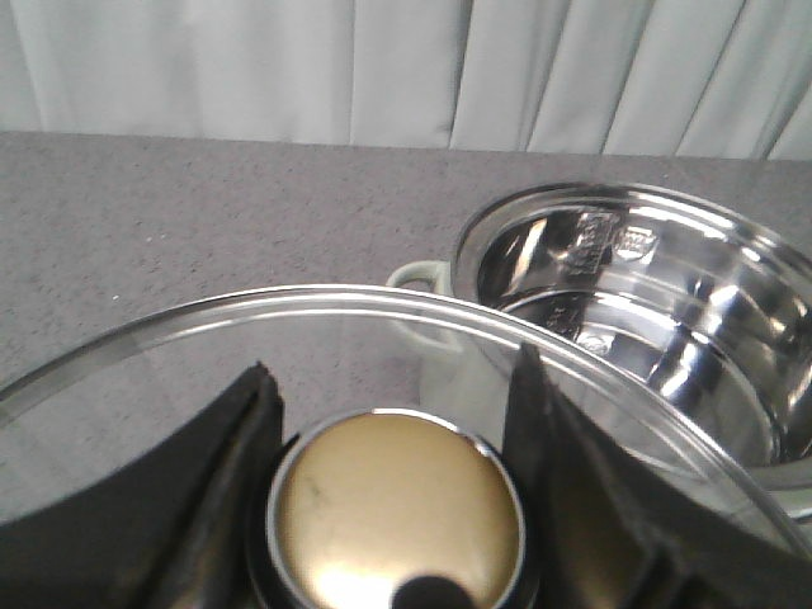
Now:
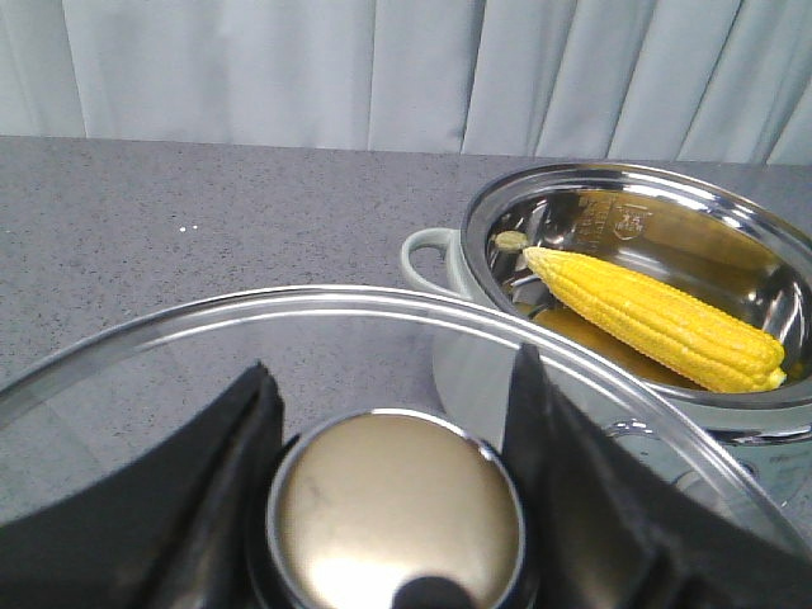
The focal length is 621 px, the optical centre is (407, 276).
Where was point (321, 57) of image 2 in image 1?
[299, 46]
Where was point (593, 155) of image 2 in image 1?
[589, 150]
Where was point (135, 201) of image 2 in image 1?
[96, 205]
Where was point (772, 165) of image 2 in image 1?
[773, 161]
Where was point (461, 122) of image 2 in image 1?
[449, 115]
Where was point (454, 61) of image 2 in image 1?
[443, 52]
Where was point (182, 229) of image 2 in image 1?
[148, 238]
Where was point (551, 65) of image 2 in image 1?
[546, 56]
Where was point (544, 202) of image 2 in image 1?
[543, 222]
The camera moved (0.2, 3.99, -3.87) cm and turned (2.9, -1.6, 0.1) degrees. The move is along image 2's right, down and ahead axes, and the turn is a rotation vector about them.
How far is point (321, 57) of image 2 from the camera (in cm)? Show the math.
In image 1: (299, 46)
Lens distortion: small
Without the rotation = (299, 46) rotated by (-2.9, 1.6, -0.1) degrees = (318, 82)
Parallax in y = 82 - 57 = 25 px
Pixels from centre = 82 - 276 = -194 px
Depth = (focal length * move down - pixels from centre * move ahead) / parallax = (621 * 3.99 - (-194) * (-3.87)) / 25 = (2477.79 - 750.78) / 25 = 1727.01 / 25 = 69.1 cm
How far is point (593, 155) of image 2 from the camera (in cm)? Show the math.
In image 1: (589, 150)
Lens distortion: small
Without the rotation = (589, 150) rotated by (-2.9, 1.6, -0.1) degrees = (606, 181)
Parallax in y = 181 - 155 = 26 px
Pixels from centre = 181 - 276 = -95 px
Depth = (focal length * move down - pixels from centre * move ahead) / parallax = (621 * 3.99 - (-95) * (-3.87)) / 26 = (2477.79 - 367.65) / 26 = 2110.14 / 26 = 81.2 cm
